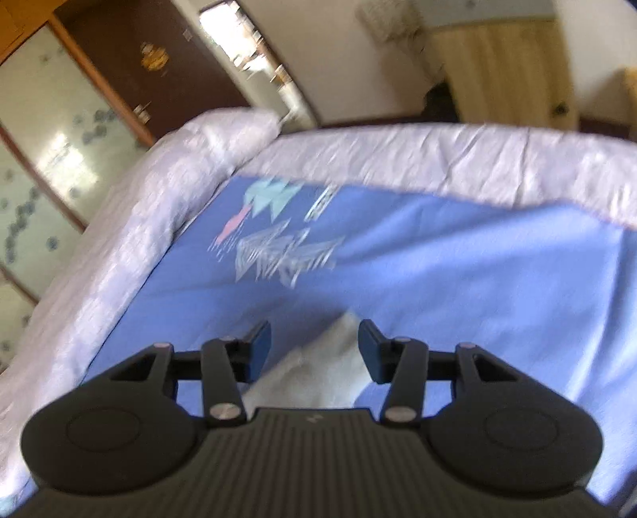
### Point (285, 351) is how far from the camera (cm)?
23.9 centimeters

### Of the two, point (162, 84) and point (329, 301), which is closest to the camera?
point (329, 301)

### In this picture, how far from the camera is point (361, 310) (cm)?
22.9 centimeters

